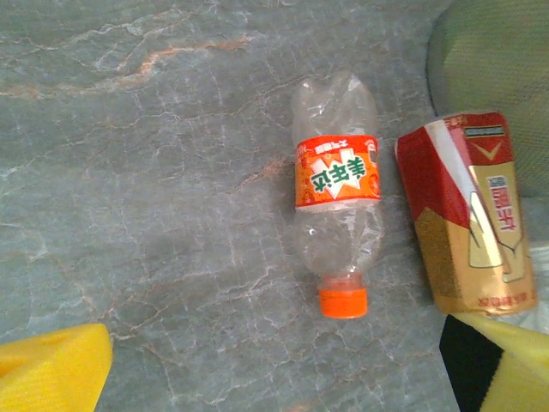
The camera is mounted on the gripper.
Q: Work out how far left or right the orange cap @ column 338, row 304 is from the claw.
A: 4.0 cm to the right.
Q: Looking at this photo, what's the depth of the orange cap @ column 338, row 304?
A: Approx. 21.0 cm.
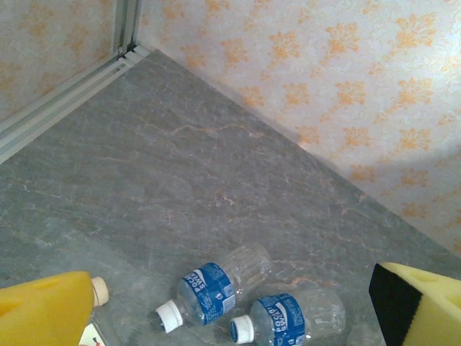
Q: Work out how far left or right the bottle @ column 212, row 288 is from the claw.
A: 2.2 cm to the left.
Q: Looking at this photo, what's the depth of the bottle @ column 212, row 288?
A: Approx. 33.7 cm.
